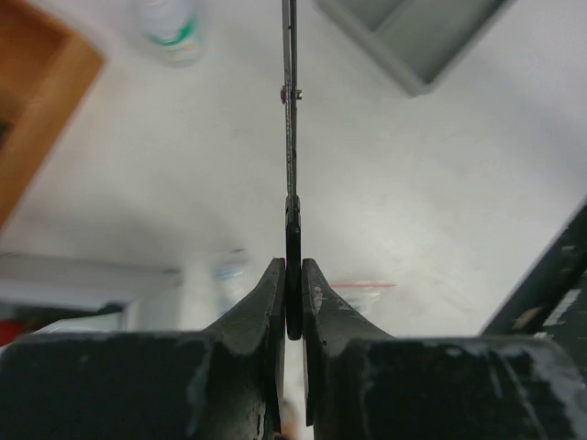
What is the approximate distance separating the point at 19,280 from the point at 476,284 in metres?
0.37

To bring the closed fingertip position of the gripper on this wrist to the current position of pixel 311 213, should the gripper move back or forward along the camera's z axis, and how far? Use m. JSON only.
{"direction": "forward", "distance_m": 0.187}

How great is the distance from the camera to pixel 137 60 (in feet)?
1.06

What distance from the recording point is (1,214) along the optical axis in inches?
12.05

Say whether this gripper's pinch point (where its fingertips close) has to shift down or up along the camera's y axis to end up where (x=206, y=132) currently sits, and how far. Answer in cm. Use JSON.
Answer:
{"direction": "up", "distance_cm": 9.9}

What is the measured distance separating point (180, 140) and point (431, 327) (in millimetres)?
297

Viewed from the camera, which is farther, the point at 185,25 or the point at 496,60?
the point at 496,60

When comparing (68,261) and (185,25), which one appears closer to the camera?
(185,25)

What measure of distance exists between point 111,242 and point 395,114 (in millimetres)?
290

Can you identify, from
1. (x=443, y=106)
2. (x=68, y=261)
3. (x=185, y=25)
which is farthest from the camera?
(x=443, y=106)

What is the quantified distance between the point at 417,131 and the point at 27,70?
0.36 metres

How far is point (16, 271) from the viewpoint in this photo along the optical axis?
0.788 feet

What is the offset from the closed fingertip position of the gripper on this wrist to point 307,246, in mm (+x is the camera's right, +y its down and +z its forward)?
(10, 6, 187)

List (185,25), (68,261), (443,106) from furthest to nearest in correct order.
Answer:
(443,106)
(68,261)
(185,25)

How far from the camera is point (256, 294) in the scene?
0.10m

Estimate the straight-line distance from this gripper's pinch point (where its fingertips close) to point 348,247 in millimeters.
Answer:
196

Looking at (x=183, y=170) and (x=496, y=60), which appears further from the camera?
(x=496, y=60)

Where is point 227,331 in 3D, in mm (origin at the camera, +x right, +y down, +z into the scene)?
(-15, 24, 77)

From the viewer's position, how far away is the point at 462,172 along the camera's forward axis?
347 mm

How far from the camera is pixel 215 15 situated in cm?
32.9

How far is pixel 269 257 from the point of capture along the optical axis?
33.3 centimetres

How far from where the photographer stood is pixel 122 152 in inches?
12.74

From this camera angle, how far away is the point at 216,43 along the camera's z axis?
32.9 cm

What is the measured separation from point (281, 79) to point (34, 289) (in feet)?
0.83

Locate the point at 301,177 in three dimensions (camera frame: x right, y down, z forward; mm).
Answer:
(2, -39, 335)

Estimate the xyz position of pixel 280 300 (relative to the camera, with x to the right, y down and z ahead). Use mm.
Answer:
(-5, 23, 101)

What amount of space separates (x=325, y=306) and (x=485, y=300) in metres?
0.32
